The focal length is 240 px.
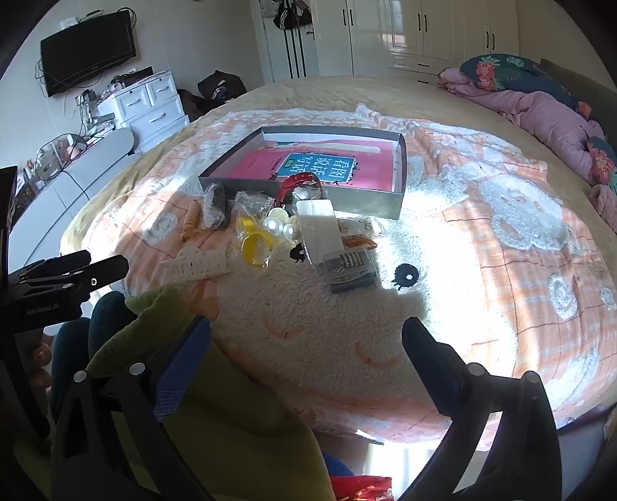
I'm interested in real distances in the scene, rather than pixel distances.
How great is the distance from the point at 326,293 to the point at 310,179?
0.398 ft

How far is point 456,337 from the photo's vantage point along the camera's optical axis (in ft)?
0.55

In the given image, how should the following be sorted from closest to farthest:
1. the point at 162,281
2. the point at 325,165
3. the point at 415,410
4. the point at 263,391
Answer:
the point at 415,410
the point at 263,391
the point at 162,281
the point at 325,165

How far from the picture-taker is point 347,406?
0.16 meters

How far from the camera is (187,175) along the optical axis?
0.41 m

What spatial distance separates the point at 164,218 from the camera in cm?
32.3

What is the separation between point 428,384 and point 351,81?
153.8 centimetres

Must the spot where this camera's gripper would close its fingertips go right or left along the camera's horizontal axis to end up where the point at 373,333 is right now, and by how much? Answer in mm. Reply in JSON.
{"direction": "right", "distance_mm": 55}

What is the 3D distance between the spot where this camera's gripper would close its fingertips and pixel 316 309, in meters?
0.08

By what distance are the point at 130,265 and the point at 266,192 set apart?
0.737 feet

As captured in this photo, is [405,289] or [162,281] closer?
[405,289]

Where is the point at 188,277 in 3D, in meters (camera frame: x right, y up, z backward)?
(-0.136, -0.028, -0.249)

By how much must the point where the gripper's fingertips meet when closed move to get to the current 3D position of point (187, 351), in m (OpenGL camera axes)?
(-0.049, -0.003, 0.048)

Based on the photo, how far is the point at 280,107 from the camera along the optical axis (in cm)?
72.5

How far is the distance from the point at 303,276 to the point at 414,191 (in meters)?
0.22

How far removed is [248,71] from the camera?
7.816 feet

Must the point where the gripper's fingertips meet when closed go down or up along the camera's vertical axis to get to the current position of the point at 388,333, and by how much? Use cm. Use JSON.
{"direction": "down", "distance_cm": 3.0}

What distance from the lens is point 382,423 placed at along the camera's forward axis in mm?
151

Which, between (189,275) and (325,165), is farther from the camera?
(325,165)

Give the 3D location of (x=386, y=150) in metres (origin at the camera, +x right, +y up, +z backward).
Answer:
(0.154, 0.199, -0.406)

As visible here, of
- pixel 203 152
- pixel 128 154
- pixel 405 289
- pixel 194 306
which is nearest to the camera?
pixel 405 289

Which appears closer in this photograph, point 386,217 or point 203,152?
point 386,217

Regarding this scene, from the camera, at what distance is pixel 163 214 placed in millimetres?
328

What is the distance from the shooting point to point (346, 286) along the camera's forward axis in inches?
8.14

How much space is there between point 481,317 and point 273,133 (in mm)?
496

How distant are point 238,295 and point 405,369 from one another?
0.17m

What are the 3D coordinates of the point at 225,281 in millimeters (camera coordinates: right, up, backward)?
(-86, -29, -240)
